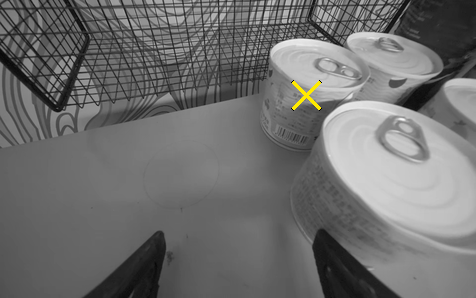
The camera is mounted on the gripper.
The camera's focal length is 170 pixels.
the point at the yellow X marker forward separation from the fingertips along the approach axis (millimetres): 57
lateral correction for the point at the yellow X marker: right
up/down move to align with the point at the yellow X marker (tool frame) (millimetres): up: 65
